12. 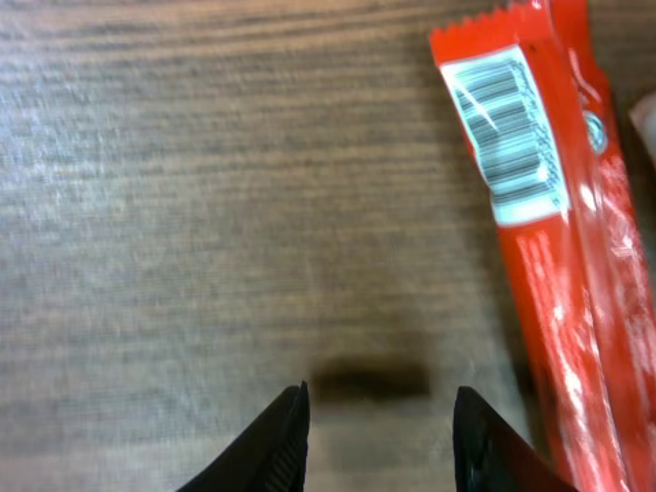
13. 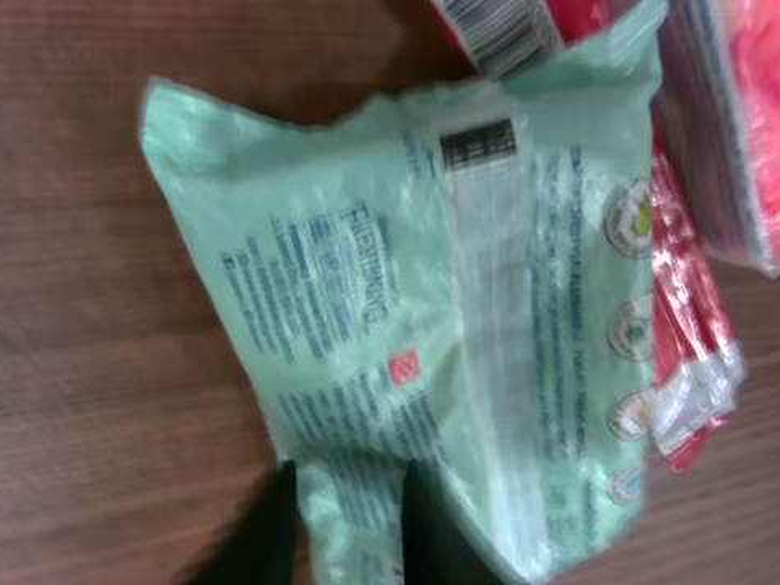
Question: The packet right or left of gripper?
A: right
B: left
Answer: A

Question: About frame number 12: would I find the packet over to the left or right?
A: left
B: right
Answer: B

